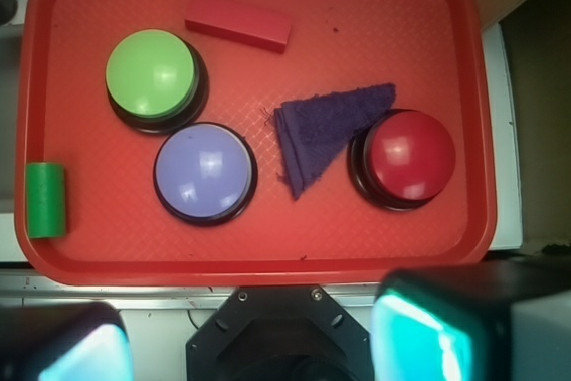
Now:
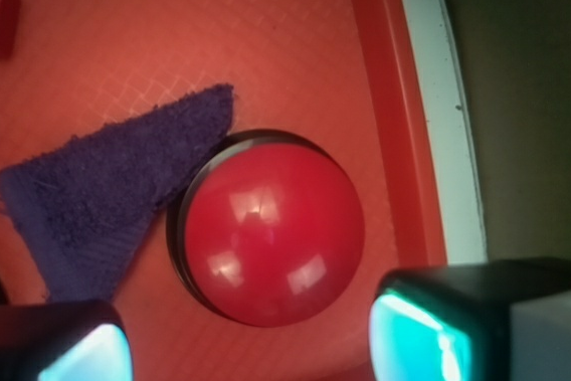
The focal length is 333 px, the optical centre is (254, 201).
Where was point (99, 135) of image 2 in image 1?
[329, 96]
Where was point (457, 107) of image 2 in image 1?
[510, 122]
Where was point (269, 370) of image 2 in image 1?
[386, 245]
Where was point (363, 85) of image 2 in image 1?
[457, 100]
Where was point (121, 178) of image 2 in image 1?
[337, 117]
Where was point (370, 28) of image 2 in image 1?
[465, 70]
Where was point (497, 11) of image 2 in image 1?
[536, 71]
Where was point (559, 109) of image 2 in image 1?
[564, 122]
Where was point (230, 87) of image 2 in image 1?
[394, 86]
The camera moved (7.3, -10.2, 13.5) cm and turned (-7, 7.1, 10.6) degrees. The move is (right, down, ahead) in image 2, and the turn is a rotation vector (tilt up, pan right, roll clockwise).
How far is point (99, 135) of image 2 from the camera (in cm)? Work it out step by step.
In image 1: (329, 96)
Lens distortion: small
Corrected for the turn = (329, 96) rotated by (7, -7.1, -10.6) degrees = (264, 43)
Parallax in x = 264 − 99 = 165 px
Pixels from centre = 264 − 254 = 10 px
Depth = (focal length × move right − pixels from centre × move ahead) ÷ parallax = (333 × 7.3 − 10 × 13.5) ÷ 165 = (2430.9 − 135) ÷ 165 = 2295.9 ÷ 165 = 13.9 cm
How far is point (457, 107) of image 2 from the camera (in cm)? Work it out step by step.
In image 1: (510, 122)
Lens distortion: too large to triangulate
Depth by eye ≈ 18.0 cm
